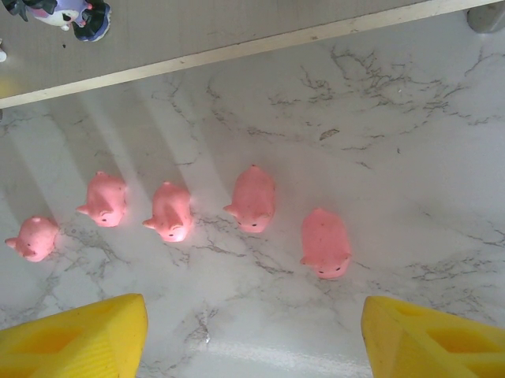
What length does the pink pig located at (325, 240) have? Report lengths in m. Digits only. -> 0.045
